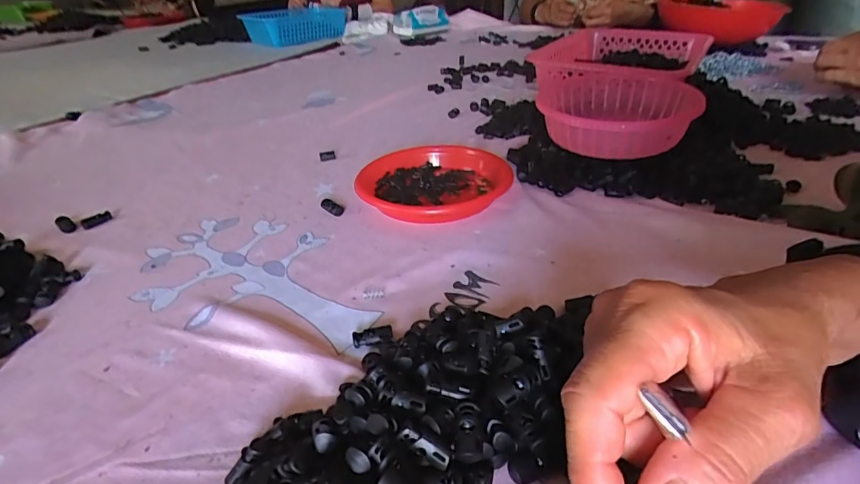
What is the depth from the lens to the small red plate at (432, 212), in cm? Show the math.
Edge pixels: (354, 191), (514, 178)
Real span across the line of sight ≈ 17.5 cm
Apparent span = √((514 - 354)² + (191 - 178)²) = 161 px
Focal length ≈ 470 px
Depth = focal length · real span / apparent span = 470 · 17.5 / 161 = 51.1 cm
